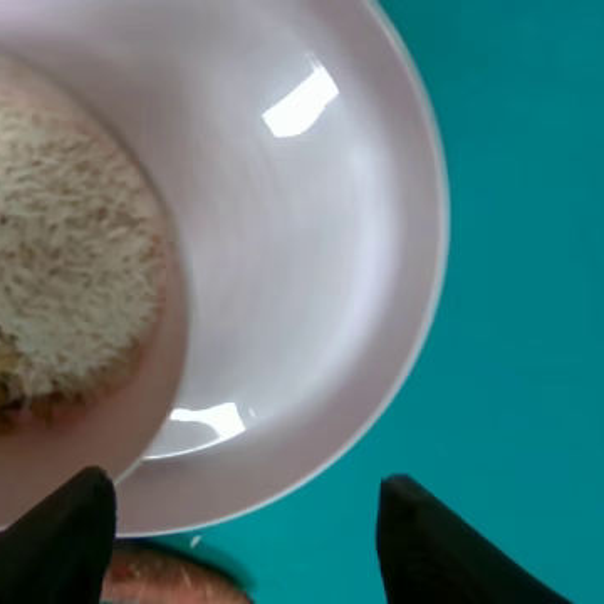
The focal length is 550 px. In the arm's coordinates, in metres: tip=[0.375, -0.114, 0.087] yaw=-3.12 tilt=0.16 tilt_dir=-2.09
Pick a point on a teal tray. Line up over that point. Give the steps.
Teal tray: pixel (584, 418)
Where the gripper would land: (222, 324)
Offset right in the picture ~ 0.136 m
Offset up in the picture ~ -0.041 m
Picture right, in the arm's axes = (cos(yaw), sin(yaw)) = (cos(-3.12), sin(-3.12)) = (-1.000, -0.022)
Picture up, in the arm's axes = (-sin(yaw), cos(yaw)) = (0.022, -1.000)
Move = offset right * picture right + offset up * picture up = 0.136 * (-1.000, -0.022) + (-0.041) * (0.022, -1.000) = (-0.137, 0.038) m
Goal = tip + move = (0.375, -0.114) + (-0.137, 0.038) = (0.238, -0.076) m
Distance to move = sqrt((-0.137)**2 + 0.038**2) = 0.142 m
Lined up already (within 0.02 m)? 0.142 >= 0.02, so no
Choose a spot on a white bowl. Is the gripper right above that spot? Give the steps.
White bowl: pixel (259, 94)
Where the gripper would land: (222, 324)
Offset right in the picture ~ 0.011 m
Offset up in the picture ~ 0.070 m
Picture right, in the arm's axes = (cos(yaw), sin(yaw)) = (cos(-3.12), sin(-3.12)) = (-1.000, -0.022)
Picture up, in the arm's axes = (-sin(yaw), cos(yaw)) = (0.022, -1.000)
Move = offset right * picture right + offset up * picture up = 0.011 * (-1.000, -0.022) + 0.070 * (0.022, -1.000) = (-0.009, -0.070) m
Goal = tip + move = (0.375, -0.114) + (-0.009, -0.070) = (0.366, -0.184) m
Distance to move = sqrt((-0.009)**2 + (-0.070)**2) = 0.071 m
Lined up (within 0.02 m)? 0.071 >= 0.02, so no
